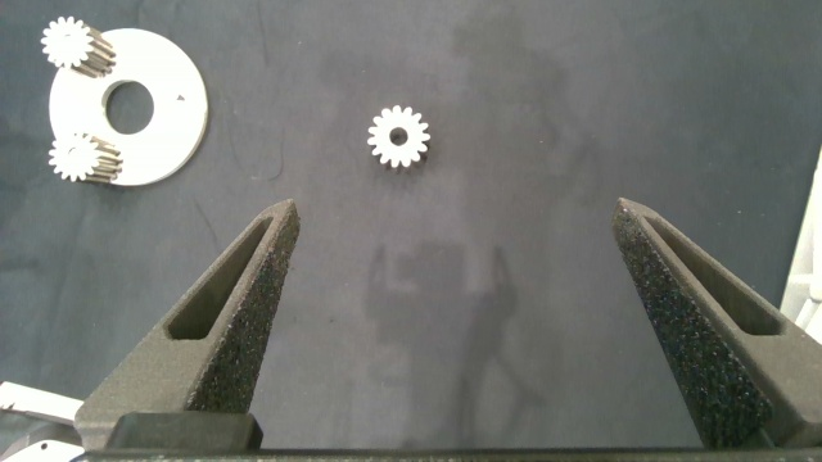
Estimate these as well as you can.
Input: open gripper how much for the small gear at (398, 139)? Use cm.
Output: approximately 4.7 cm
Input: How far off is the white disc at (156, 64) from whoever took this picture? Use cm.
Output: approximately 36.7 cm
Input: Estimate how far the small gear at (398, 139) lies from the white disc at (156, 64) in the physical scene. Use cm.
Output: approximately 22.7 cm
